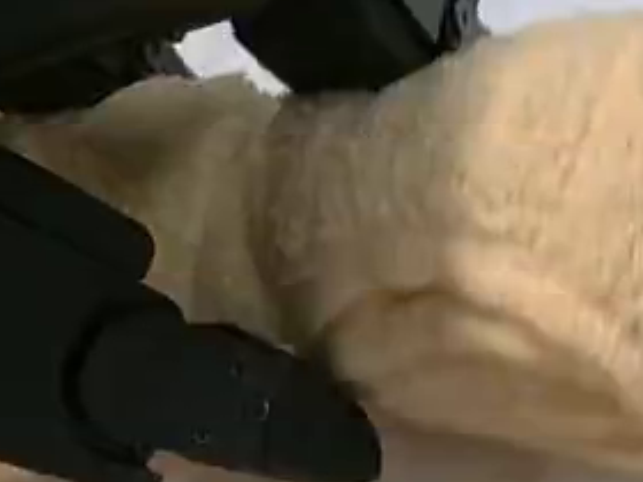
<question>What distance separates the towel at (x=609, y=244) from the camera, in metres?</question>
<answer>Roughly 0.100 m.</answer>
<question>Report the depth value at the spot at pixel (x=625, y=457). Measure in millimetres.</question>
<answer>Close to 112 mm.</answer>
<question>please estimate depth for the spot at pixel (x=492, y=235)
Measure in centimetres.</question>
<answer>About 10.3 cm.</answer>
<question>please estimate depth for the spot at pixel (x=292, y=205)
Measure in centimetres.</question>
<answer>About 11.8 cm.</answer>
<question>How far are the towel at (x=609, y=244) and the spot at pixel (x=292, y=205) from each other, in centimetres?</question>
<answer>Roughly 4.0 cm in a straight line.</answer>
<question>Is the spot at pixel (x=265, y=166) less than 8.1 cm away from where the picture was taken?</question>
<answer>no</answer>
